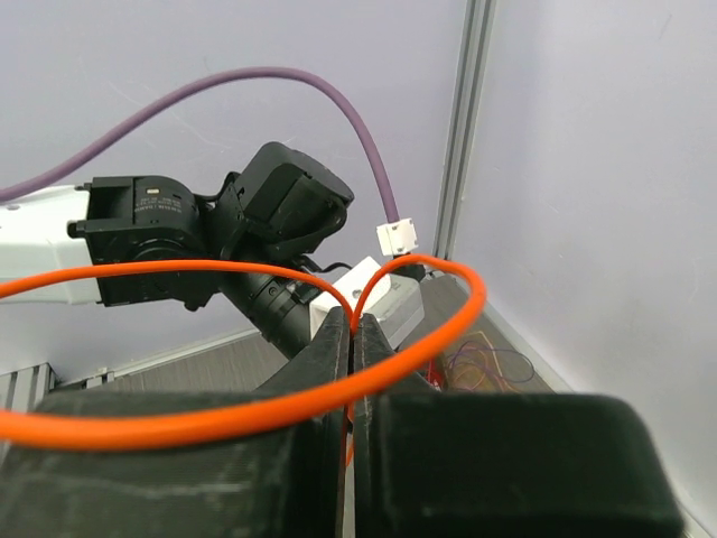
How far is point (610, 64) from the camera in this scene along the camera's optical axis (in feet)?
1.578

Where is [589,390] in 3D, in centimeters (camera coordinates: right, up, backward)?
(34.0, -18.0, -64.4)

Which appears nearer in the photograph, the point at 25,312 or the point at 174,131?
the point at 174,131

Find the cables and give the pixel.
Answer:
(112, 430)

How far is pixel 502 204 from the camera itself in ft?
2.344

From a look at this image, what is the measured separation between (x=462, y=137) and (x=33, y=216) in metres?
0.632

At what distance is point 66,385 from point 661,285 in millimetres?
872

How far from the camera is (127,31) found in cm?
48.0

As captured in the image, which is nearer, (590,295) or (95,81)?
(95,81)

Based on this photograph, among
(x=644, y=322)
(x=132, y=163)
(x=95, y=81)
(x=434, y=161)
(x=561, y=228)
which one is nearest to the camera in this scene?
(x=95, y=81)

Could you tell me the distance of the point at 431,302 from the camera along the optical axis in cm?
80.6

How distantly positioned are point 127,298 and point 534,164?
556 mm

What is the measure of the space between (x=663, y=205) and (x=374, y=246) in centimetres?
47.1

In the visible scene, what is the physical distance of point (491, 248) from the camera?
2.546 ft

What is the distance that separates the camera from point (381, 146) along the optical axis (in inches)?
27.65

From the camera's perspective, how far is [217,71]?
1.771 feet

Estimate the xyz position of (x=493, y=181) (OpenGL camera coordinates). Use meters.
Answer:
(0.219, 0.144, -0.719)

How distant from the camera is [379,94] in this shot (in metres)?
0.647
